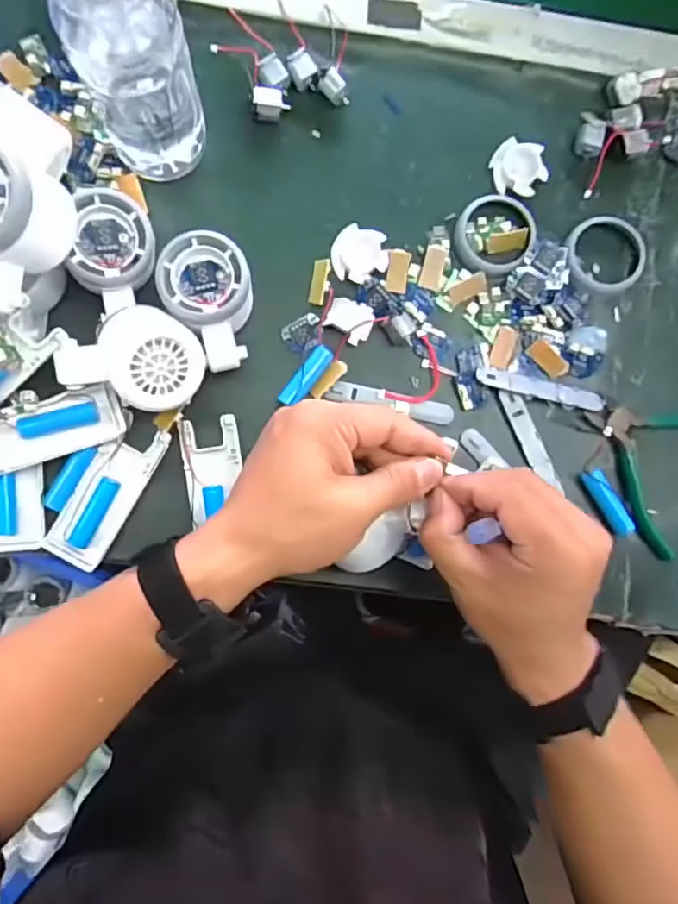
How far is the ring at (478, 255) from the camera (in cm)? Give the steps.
Endpoints: (452, 235), (536, 235)
Actual span ~ 6.2 cm
Span in the image = 536 - 452 = 84 px
Focal length ~ 590 px
Distance from the camera = focal length * actual span / span in the image = 590 * 6.2 / 84 = 43.5 cm
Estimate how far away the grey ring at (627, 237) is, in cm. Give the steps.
Endpoints: (566, 255), (647, 255)
Actual span ~ 6.0 cm
Span in the image = 647 - 566 = 81 px
Distance from the camera = focal length * actual span / span in the image = 590 * 6.0 / 81 = 43.7 cm
